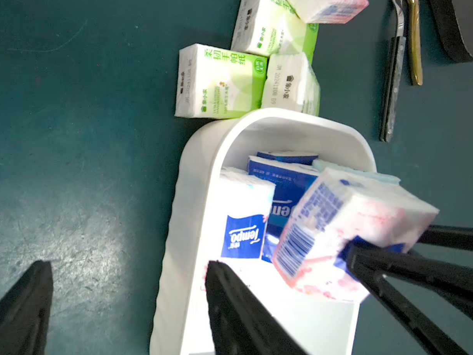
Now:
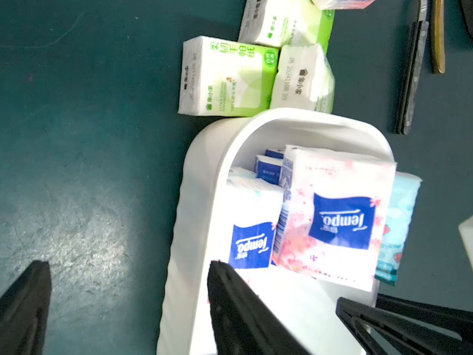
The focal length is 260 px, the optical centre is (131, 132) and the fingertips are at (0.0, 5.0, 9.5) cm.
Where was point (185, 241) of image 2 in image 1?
[179, 233]
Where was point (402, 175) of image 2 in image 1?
[382, 175]
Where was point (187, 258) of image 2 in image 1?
[181, 249]
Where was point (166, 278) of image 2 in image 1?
[161, 273]
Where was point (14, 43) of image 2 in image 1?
[23, 46]
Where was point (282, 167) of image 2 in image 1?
[272, 166]
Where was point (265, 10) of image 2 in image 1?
[254, 22]
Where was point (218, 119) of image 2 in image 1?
[212, 120]
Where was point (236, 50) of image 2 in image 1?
[228, 57]
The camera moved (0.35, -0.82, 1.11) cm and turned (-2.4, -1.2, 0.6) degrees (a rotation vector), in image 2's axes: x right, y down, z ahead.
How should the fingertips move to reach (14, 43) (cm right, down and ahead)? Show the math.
Match in image 1: (23, 46)
Lens distortion: small
Corrected for the turn = (23, 46) rotated by (2.4, 1.2, -0.6) degrees = (27, 36)
Parallax in x = 27 - 14 = 13 px
Pixels from centre = 27 - 131 = -104 px
Depth = (focal length * move right - pixels from centre * move ahead) / parallax = (260 * 0.35 - (-104) * 1.11) / 13 = (91 - (-115.44)) / 13 = 206.44 / 13 = 15.9 cm
Right of the camera: about -7.1 cm
Down from the camera: about -5.0 cm
From the fingertips = (right, down, depth) - fingertips = (-7.1, -5.0, 15.9) - (0.0, 5.0, 9.5) = (-7.1, -10.0, 6.4) cm
Would the fingertips close on that exact spot? no
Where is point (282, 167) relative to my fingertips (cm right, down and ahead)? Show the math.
Match in image 1: (272, 166)
Lens distortion: small, but non-square pixels can throw off triangulation
Depth: about 18.0 cm
Right of the camera = (x - centre x) * depth / focal length = (282 - 131) * 18.0 / 260 = 10.5 cm
Down from the camera = (y - centre y) * depth / focal length = (167 - 132) * 18.0 / 260 = 2.4 cm
From the fingertips = (right, down, depth) - fingertips = (10.5, 2.4, 18.0) - (0.0, 5.0, 9.5) = (10.5, -2.6, 8.5) cm
Would the fingertips close on that exact spot? no
